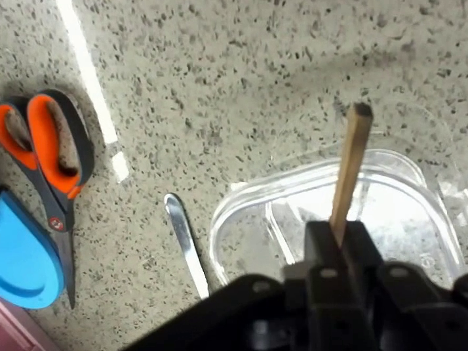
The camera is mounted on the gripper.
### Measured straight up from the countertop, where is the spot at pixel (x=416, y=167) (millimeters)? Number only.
0

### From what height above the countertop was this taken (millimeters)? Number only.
256

